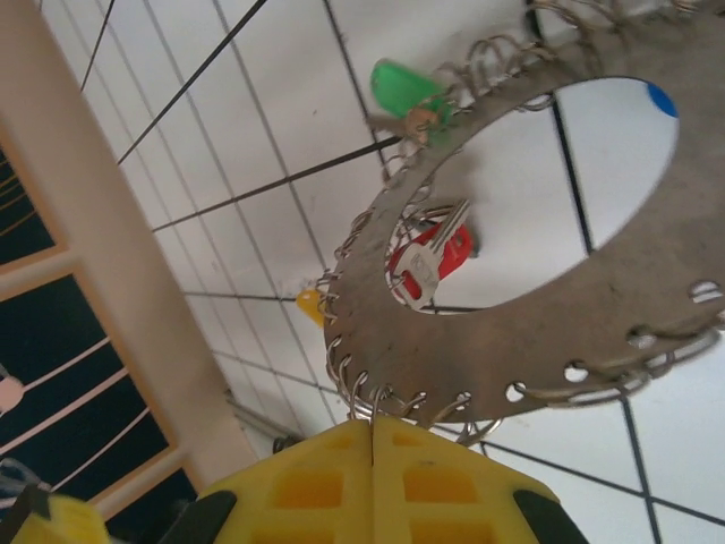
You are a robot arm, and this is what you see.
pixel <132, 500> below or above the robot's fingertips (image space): Below.
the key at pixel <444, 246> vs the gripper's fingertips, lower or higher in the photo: Higher.
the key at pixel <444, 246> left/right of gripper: Right.
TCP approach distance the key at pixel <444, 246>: 117 mm.
